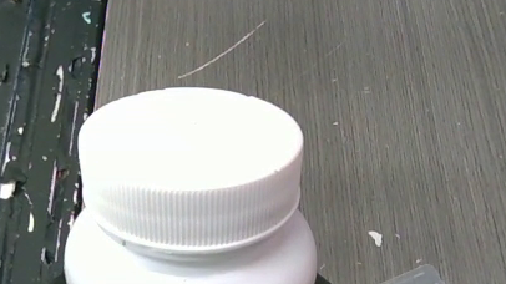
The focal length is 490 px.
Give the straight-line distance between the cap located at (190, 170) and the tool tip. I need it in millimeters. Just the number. 73
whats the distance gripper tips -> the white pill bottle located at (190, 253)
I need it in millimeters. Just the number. 68
